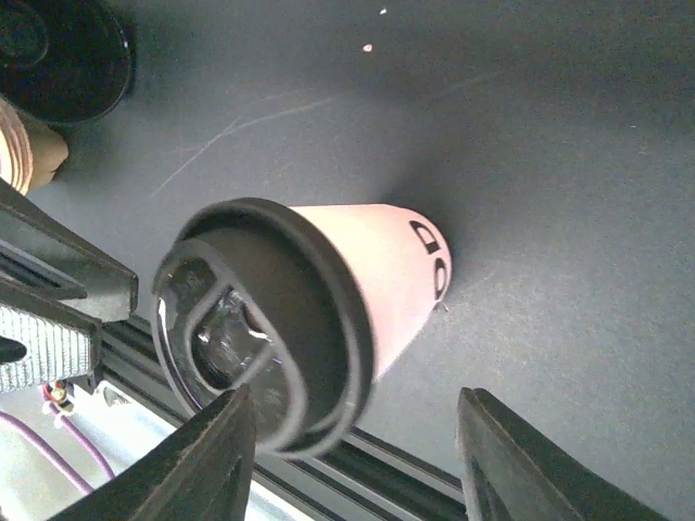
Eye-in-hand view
**The cup near (x=358, y=282) is the destination. Which way should the black disc near (x=60, y=53) be pushed: left or right?**
right

**To be placed on the cup near (x=358, y=282), does the black disc near (x=60, y=53) have to go down or up in the frame?**
down

**Would the gripper's fingertips be past the black disc near (x=60, y=53) after a 600 millimetres push forward?**
yes

**Looking at this image, if the gripper moves 20 millimetres forward, will the fingertips stop short of the cup near (x=358, y=282)?**
yes

